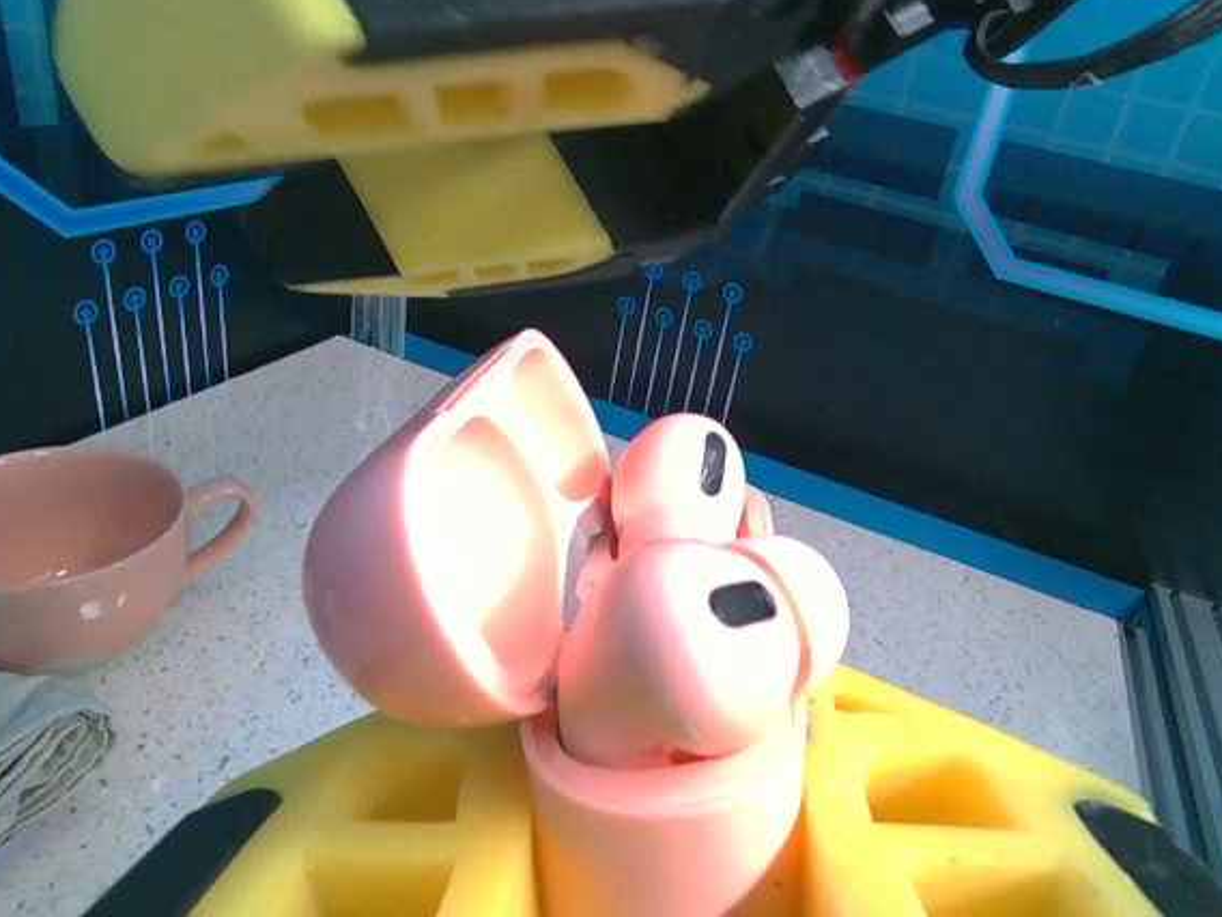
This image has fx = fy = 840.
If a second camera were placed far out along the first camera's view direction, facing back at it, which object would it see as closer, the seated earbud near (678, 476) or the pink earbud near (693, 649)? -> the seated earbud
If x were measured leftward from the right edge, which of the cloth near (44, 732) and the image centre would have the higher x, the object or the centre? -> the object
